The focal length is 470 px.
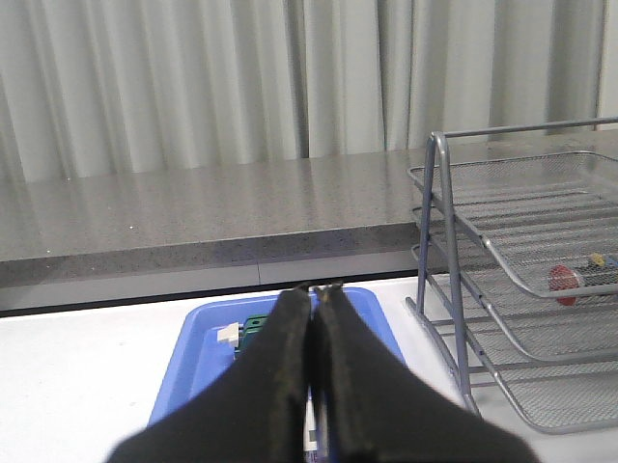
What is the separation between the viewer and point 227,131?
4.102 ft

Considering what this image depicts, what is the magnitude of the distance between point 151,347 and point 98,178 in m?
0.747

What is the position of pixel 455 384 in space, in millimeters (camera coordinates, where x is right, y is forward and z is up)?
(158, 519, -190)

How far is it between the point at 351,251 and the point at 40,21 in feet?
3.180

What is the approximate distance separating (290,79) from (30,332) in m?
0.792

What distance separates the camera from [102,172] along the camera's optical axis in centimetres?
127.9

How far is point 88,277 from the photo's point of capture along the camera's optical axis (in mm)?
747

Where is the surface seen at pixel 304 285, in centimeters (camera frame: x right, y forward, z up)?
(-0.8, 77.1, -12.2)

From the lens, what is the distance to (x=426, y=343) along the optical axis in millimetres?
593

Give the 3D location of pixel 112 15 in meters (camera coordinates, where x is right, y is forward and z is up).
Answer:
(-0.463, 1.121, 0.456)

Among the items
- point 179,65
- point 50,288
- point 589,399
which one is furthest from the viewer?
point 179,65

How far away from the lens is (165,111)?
4.044 ft

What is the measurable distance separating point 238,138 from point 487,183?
0.729 metres

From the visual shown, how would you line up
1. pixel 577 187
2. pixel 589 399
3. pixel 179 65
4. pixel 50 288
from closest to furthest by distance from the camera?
1. pixel 589 399
2. pixel 577 187
3. pixel 50 288
4. pixel 179 65

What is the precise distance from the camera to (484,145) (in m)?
1.267

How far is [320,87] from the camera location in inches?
48.08

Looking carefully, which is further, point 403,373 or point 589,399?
point 589,399

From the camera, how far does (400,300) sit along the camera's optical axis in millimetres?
697

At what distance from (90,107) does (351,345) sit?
1.302 m

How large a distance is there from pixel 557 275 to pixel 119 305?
0.638 m

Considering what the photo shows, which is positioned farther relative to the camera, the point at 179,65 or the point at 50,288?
the point at 179,65

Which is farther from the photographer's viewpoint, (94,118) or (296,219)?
(94,118)

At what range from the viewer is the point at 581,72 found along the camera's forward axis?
1234mm
